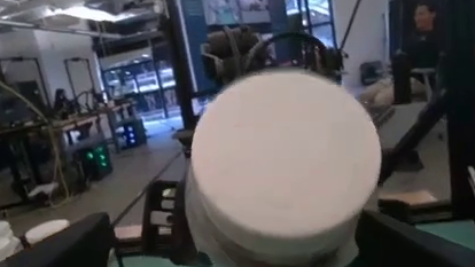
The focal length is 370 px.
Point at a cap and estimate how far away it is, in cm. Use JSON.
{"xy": [283, 174], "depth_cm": 9.6}
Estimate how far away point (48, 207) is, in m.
3.97
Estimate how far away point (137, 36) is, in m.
5.40
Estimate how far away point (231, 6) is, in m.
1.29
